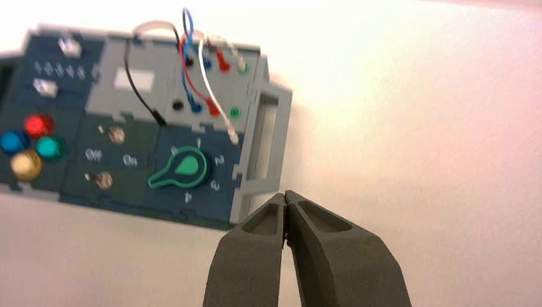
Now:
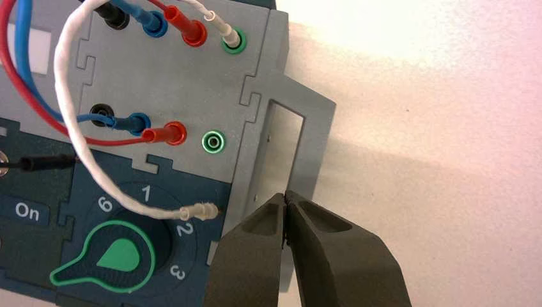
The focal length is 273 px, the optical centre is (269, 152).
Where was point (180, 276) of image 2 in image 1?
[216, 187]
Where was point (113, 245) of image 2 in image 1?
[184, 159]
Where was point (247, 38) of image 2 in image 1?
[249, 67]
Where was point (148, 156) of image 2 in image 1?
[200, 122]
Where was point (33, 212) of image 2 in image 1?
[133, 160]
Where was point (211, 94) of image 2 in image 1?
[233, 92]
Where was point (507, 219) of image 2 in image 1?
[414, 170]
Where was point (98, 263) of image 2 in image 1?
[176, 170]
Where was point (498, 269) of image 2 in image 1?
[418, 204]
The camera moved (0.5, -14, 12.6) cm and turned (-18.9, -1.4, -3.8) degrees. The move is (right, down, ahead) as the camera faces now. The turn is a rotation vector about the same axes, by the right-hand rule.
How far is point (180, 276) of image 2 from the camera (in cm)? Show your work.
Same point in image 1: (216, 187)
Lens distortion: small
Corrected for the turn = (216, 187) rotated by (18.9, 1.4, 3.8) degrees = (223, 93)
Parallax in y = 93 - 276 = -183 px
Pixels from centre = 93 - 152 = -59 px
Depth = (focal length · move down - pixels from centre · move ahead) / parallax = (273 · (-14) - (-59) · 12.6) / (-183) = (-3822 - (-743.4)) / (-183) = -3078.6 / (-183) = 16.8 cm
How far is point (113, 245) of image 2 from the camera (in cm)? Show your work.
Same point in image 1: (184, 159)
Lens distortion: small
Corrected for the turn = (184, 159) rotated by (18.9, 1.4, 3.8) degrees = (190, 61)
Parallax in y = 61 - 245 = -184 px
Pixels from centre = 61 - 152 = -91 px
Depth = (focal length · move down - pixels from centre · move ahead) / parallax = (273 · (-14) - (-91) · 12.6) / (-184) = (-3822 - (-1146.6)) / (-184) = -2675.4 / (-184) = 14.5 cm
